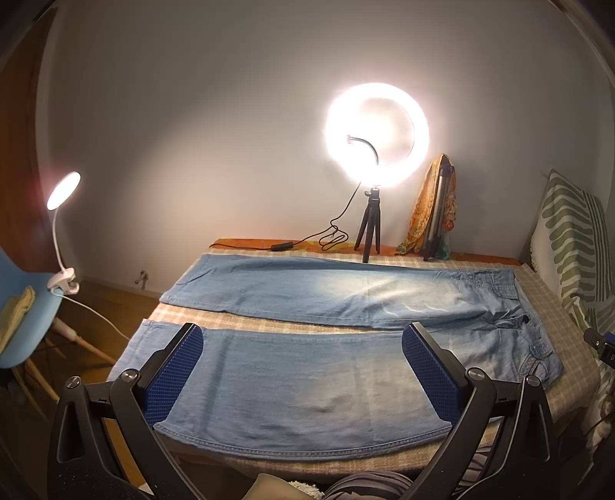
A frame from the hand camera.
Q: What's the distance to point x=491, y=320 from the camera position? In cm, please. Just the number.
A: 39
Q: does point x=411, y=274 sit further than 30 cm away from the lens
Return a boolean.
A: true
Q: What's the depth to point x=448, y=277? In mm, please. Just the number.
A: 535
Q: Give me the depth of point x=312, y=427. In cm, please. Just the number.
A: 26
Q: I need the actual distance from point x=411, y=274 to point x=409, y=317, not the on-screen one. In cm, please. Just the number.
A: 17
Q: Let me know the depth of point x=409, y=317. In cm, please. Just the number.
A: 42
